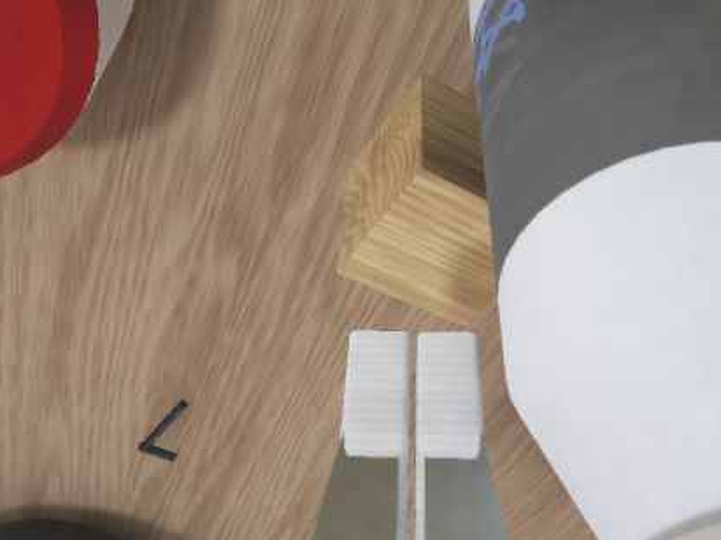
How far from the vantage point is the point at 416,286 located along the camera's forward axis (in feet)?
0.538

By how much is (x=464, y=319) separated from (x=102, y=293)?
0.105 meters

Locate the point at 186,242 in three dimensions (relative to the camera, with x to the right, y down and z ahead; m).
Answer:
(-0.044, -0.007, 0.204)

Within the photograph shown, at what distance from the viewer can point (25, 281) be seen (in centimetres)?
21.7

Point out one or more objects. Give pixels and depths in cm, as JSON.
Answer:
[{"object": "block", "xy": [421, 207], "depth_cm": 14.8}, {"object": "hex key", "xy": [158, 432], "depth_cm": 26.4}, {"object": "bottle", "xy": [700, 309], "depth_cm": 7.2}]

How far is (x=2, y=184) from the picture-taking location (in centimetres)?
19.3

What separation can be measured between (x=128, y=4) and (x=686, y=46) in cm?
9.9

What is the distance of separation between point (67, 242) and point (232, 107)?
64 mm

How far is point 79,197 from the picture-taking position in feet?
0.638

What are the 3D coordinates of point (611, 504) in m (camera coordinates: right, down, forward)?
(0.024, 0.023, 0.075)

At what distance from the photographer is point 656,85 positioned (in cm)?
9.1

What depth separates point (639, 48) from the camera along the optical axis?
97 millimetres

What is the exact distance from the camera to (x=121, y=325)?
0.752 feet

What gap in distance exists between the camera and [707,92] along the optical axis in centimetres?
8.8
